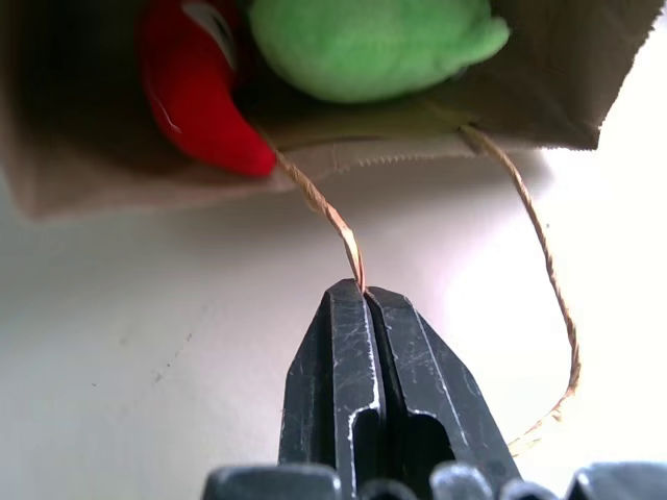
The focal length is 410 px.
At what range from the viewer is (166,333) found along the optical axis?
0.468ft

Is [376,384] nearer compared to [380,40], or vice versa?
[376,384]

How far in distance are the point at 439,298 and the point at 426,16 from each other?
9.5cm

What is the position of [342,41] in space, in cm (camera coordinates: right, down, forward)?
(0.5, -6.7, 13.0)

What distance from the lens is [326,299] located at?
8.0 cm

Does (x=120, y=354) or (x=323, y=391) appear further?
(x=120, y=354)

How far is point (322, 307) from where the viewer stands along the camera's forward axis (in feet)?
0.261

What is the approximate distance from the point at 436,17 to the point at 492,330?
10.8 cm

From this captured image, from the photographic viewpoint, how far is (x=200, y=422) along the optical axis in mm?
130

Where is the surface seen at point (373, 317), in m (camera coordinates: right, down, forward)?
(0.009, 0.013, 0.078)

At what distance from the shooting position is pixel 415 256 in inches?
6.09

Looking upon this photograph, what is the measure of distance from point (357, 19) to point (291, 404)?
11.8 cm

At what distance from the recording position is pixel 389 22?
130 millimetres

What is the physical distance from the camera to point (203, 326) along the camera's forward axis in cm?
14.3

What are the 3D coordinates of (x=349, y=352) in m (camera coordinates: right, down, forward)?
(0.004, 0.017, 0.066)

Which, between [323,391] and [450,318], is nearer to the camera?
[323,391]

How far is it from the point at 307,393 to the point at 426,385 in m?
0.018

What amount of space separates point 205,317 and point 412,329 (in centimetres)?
9.2

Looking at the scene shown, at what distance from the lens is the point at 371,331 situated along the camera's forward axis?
72 mm

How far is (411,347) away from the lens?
2.70 inches

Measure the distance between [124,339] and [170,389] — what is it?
0.082 feet
